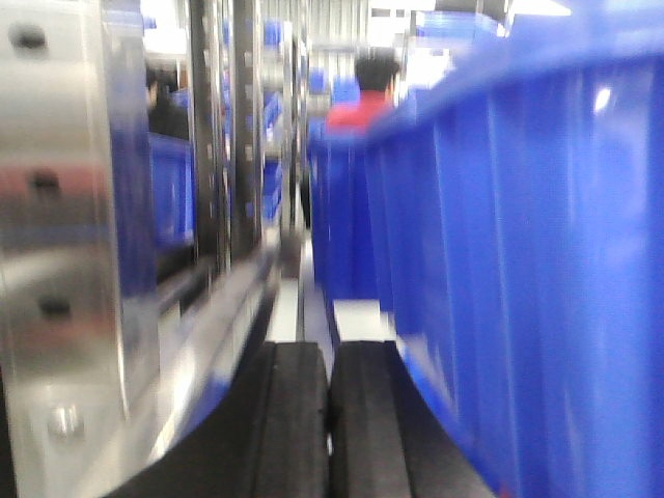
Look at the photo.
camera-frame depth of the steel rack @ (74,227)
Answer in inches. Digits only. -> 8.0
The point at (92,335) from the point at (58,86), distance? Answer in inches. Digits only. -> 4.0
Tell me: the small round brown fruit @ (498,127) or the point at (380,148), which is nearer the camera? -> No small round brown fruit in this image.
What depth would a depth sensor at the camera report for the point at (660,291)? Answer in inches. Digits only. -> 5.5
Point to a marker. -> Not in the image.
